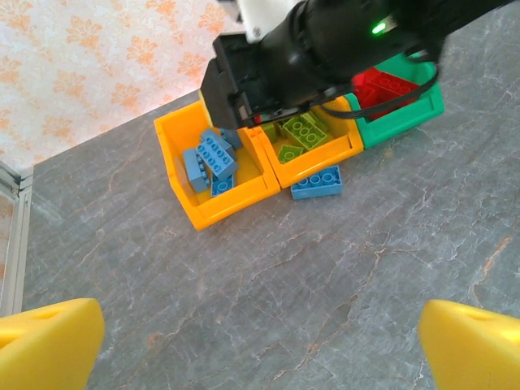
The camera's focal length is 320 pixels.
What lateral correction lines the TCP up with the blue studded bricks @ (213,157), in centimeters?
6.6 cm to the left
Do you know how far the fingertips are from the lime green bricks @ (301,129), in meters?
0.378 m
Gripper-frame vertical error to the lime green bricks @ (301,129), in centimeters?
3.9 cm down
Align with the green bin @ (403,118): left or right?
right
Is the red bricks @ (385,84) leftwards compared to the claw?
no
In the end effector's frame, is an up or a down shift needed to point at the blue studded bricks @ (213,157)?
down
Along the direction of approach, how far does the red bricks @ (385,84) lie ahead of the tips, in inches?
16.0 in
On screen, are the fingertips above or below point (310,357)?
above
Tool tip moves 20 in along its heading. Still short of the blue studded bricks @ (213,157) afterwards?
no
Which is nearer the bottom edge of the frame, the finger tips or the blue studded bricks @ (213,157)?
the finger tips
